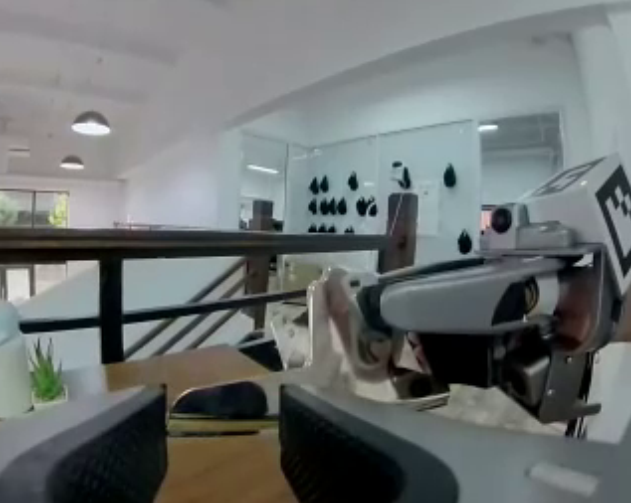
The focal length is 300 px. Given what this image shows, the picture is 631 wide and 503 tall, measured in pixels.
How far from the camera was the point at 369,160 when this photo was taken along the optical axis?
4.16m

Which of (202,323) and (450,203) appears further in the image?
(450,203)

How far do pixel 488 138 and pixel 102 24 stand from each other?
5474 mm

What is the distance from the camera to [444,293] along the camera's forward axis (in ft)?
0.49

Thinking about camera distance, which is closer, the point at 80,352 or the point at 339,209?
the point at 80,352

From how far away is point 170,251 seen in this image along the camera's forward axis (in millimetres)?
727

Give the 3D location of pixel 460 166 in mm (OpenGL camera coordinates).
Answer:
(1722, 971, -3467)

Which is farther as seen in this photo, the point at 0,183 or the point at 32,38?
the point at 0,183

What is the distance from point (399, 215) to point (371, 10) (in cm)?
145.0

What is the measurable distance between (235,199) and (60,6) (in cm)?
317.1

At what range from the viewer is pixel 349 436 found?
78 mm

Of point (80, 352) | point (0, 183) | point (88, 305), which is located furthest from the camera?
point (0, 183)

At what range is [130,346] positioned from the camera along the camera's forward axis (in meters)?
1.76

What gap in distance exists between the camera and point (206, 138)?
351.1 centimetres

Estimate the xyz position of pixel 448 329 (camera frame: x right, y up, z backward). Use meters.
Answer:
(0.068, -0.038, -0.150)

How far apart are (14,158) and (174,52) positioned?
144.47 inches

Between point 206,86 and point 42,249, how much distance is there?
3.35m

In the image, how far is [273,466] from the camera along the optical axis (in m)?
0.35

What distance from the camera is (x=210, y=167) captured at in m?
3.49

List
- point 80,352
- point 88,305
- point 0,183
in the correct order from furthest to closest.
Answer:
1. point 0,183
2. point 88,305
3. point 80,352

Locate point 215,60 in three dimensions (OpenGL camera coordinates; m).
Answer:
(-1.043, 2.250, -2.992)

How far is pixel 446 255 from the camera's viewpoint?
3.58 meters

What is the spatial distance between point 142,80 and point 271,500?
16.704 ft
